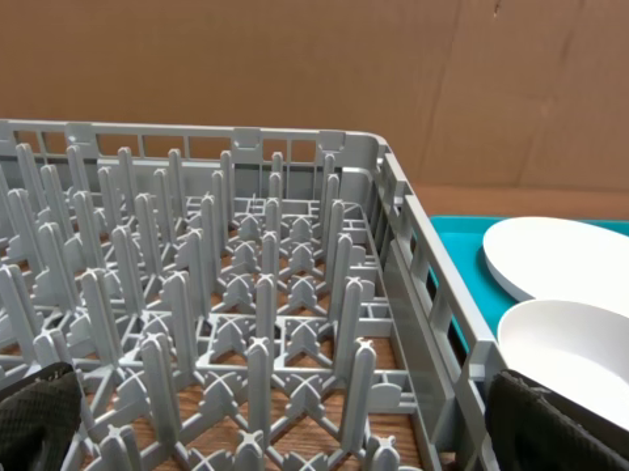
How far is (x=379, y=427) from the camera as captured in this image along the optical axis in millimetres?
277

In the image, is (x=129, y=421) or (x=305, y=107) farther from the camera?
(x=305, y=107)

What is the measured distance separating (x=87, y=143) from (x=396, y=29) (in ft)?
1.271

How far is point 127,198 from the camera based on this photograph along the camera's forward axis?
0.452 meters

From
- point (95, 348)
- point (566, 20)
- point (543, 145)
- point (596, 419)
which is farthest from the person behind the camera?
point (543, 145)

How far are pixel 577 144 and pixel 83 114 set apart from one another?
0.681m

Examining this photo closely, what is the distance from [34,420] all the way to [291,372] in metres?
0.218

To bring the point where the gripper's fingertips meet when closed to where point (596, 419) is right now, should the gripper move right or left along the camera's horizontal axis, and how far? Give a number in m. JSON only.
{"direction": "right", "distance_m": 0.054}

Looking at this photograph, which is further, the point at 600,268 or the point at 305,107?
the point at 305,107

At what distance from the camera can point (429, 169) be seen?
0.612 metres

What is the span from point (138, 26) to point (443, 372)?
0.518 m

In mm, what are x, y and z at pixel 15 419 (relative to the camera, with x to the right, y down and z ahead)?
(-52, 32, 69)

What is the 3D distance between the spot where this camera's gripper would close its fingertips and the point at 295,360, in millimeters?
223

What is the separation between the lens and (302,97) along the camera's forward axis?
0.557m

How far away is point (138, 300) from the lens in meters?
0.320

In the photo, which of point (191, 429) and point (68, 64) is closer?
point (191, 429)

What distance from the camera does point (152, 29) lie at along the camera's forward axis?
51.3cm

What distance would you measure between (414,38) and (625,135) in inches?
12.75

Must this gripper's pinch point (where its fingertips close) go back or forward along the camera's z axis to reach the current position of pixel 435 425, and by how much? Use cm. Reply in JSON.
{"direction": "forward", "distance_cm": 15.2}

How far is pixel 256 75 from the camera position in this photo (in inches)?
21.33

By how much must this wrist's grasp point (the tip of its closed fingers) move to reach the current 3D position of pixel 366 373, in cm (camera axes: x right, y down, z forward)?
(3.4, 3.7, 12.7)

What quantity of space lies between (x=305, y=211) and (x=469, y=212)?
0.712 feet

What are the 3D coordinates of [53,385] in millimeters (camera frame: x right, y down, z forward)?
(-52, 30, 81)

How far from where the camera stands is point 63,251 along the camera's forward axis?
31.6 centimetres

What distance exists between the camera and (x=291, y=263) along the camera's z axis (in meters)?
0.384

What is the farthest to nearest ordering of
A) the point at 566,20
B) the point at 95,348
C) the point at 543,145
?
the point at 543,145, the point at 566,20, the point at 95,348

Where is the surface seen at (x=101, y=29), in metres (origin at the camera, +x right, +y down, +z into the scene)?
(-0.267, -0.259, 0.513)
